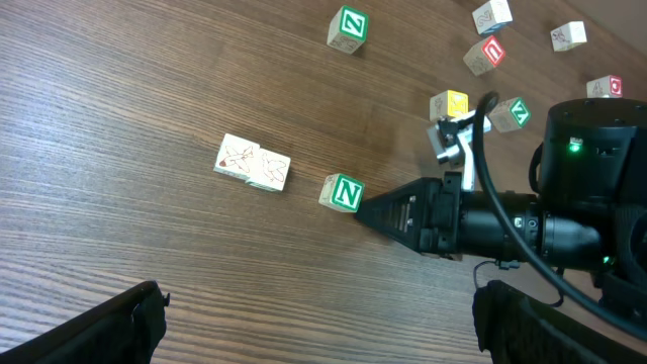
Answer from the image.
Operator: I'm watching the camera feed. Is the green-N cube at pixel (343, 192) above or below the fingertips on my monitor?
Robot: Above.
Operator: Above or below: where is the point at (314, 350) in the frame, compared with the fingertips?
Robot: Below.
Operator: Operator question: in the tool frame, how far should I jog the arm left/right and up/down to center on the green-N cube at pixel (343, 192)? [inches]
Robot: Right by 0.7 inches, down by 2.8 inches.
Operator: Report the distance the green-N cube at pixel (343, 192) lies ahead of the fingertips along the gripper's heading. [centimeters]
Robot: Approx. 20.1 centimeters.
